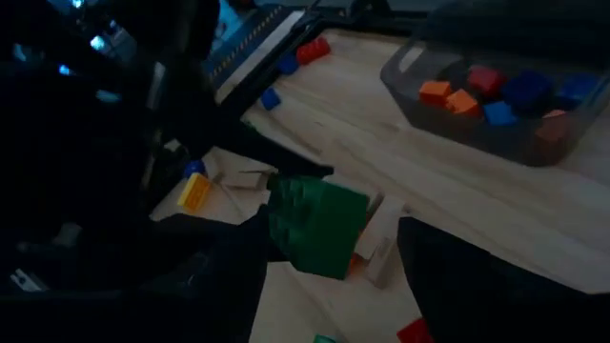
Q: Going by depth from the camera, is the spot at 311,226 the nearer one relative to the spot at 240,251? (Y/N)
A: N
Q: is the spot at 355,124 more distant from the lens than the spot at 432,28
(Y/N)
A: Y
Q: Depth of the spot at 528,259 from the viewer? No need to be exact. Reply in plain English.
A: Around 261 mm.
Q: Tell which is farther away: the spot at 256,134 or the spot at 335,25. Reply in plain English.
A: I think the spot at 335,25.
